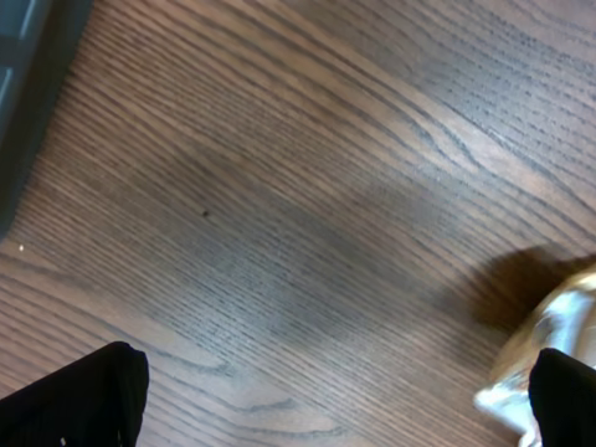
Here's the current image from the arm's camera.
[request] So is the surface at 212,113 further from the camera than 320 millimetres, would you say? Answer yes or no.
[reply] no
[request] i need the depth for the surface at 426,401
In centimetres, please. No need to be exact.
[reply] 20 centimetres
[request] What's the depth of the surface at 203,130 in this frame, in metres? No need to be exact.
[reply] 0.19 metres
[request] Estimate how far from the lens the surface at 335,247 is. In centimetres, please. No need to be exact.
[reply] 19 centimetres
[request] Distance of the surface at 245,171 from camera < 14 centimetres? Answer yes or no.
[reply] no
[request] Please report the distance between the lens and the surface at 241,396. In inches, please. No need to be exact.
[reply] 9 inches
